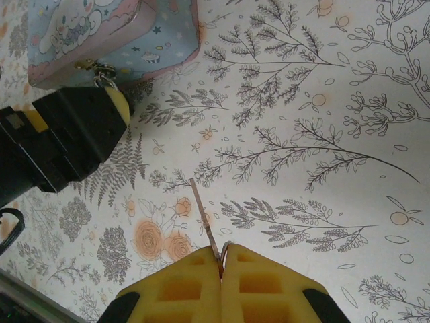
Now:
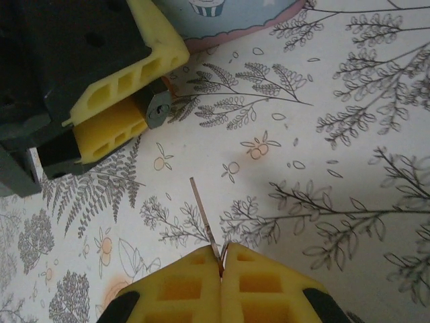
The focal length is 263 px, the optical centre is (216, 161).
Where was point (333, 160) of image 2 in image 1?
[240, 134]
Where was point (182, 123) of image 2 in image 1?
[166, 125]
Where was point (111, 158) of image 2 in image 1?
[123, 153]
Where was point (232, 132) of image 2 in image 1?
[194, 127]
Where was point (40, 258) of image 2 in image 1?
[82, 228]
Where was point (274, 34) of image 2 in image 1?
[208, 73]
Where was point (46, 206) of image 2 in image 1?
[78, 194]
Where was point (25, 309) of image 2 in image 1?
[78, 263]
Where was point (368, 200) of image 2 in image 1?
[254, 149]
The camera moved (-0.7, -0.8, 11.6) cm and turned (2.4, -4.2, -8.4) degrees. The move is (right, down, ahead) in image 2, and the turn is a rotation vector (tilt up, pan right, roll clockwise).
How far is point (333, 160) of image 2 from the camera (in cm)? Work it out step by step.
Match in image 1: (240, 134)
Lens distortion: small
With the camera's turn undone = (240, 134) rotated by (-2.4, 4.2, 8.4) degrees = (262, 150)
Disparity in x = 262 − 333 = -71 px
Pixels from centre = 262 − 216 = 46 px
Depth = (focal length × move right − pixels from centre × move ahead) ÷ disparity = (263 × (-0.7) − 46 × 11.6) ÷ (-71) = (-184.1 − 533.6) ÷ (-71) = -717.7 ÷ (-71) = 10.1 cm
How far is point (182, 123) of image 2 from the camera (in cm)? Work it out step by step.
Match in image 1: (166, 125)
Lens distortion: small
With the camera's turn undone = (166, 125) rotated by (-2.4, 4.2, 8.4) degrees = (191, 131)
Disparity in x = 191 − 182 = 9 px, too small to triangulate
Depth by eye ≈ 15.0 cm
